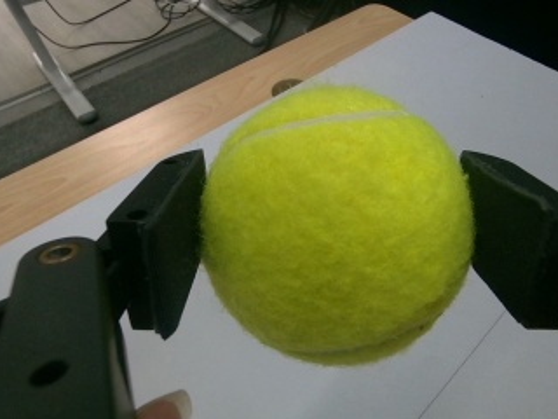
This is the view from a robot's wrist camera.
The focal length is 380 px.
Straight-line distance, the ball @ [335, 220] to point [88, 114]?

154.3 cm.

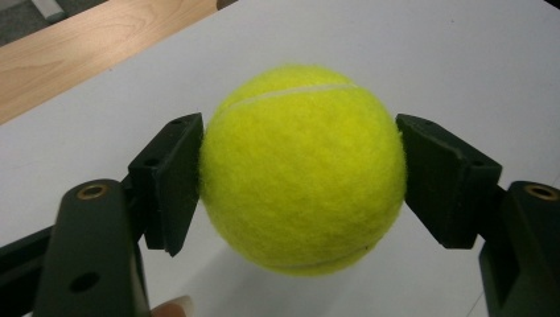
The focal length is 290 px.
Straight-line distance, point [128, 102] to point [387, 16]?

24.9 cm.

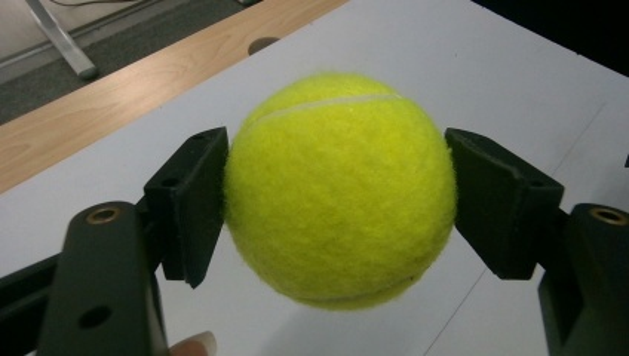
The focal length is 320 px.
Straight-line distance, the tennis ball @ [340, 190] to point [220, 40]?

39.3 cm.

